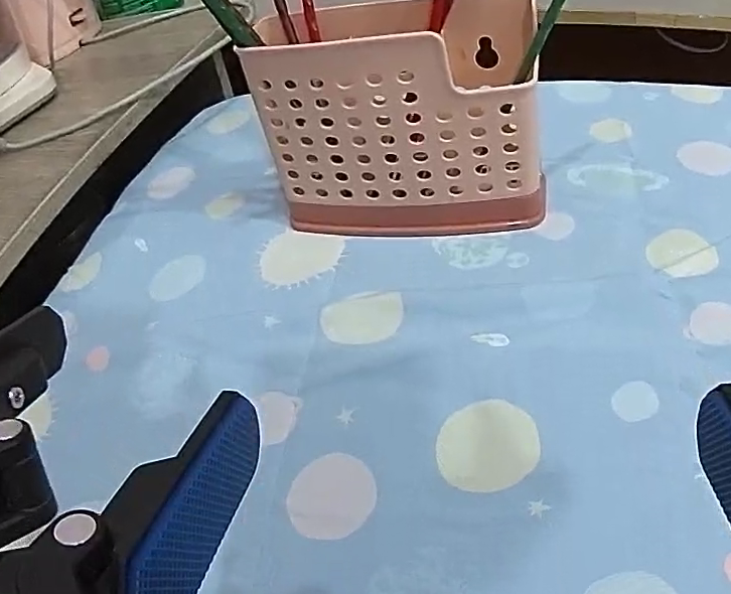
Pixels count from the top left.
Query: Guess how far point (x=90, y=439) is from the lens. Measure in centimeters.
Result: 36.9 cm or so.
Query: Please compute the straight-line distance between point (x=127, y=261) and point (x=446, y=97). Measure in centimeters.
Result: About 29.1 cm, straight-line.
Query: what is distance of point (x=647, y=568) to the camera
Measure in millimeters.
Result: 243 mm or so.
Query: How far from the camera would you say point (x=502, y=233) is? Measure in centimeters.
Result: It's 41.6 cm away.
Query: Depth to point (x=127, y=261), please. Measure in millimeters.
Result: The camera is 486 mm from point (x=127, y=261).
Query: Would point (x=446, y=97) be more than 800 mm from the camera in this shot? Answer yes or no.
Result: No
